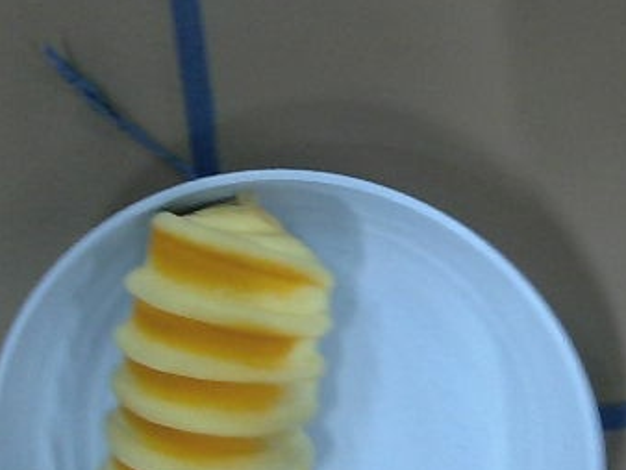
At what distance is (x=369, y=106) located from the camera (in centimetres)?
27.5

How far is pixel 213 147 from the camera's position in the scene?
28.7cm

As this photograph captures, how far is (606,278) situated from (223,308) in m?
0.12

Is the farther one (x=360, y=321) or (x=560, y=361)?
(x=360, y=321)

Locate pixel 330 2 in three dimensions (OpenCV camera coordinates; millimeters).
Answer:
(6, -73, 270)

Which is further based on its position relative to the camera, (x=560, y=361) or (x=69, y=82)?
(x=69, y=82)

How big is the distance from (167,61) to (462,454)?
164 mm

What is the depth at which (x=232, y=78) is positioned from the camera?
0.28m

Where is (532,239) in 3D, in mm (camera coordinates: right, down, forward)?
(71, 2, 274)

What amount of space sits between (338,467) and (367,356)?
1.66 inches

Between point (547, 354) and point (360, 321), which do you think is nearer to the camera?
point (547, 354)

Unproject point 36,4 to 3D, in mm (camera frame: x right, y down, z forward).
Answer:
(-90, -76, 287)

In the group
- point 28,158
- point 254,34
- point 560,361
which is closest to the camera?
point 560,361

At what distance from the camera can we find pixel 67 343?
295mm

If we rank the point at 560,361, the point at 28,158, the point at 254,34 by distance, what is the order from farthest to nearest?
the point at 28,158 → the point at 254,34 → the point at 560,361

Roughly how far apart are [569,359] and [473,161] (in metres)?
0.07

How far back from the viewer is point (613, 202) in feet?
0.88

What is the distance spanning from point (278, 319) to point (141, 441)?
0.05 metres

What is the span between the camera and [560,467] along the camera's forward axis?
0.27m

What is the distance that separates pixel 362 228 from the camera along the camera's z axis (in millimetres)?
272

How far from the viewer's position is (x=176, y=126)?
0.29m

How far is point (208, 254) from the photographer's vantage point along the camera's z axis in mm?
251

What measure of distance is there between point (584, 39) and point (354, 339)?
0.12 m
